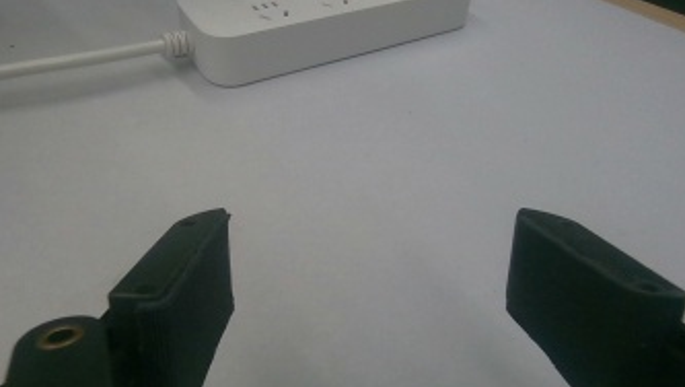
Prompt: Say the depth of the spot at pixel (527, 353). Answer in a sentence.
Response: In camera coordinates, the spot at pixel (527, 353) has a depth of 157 mm.

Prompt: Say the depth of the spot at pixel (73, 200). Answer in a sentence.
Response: In camera coordinates, the spot at pixel (73, 200) has a depth of 186 mm.

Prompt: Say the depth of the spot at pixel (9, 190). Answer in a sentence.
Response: In camera coordinates, the spot at pixel (9, 190) has a depth of 187 mm.

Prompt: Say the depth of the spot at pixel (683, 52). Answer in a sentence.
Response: In camera coordinates, the spot at pixel (683, 52) has a depth of 339 mm.

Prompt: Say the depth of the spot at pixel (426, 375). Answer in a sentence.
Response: In camera coordinates, the spot at pixel (426, 375) has a depth of 148 mm.

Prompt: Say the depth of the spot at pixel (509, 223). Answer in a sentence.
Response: In camera coordinates, the spot at pixel (509, 223) has a depth of 202 mm.

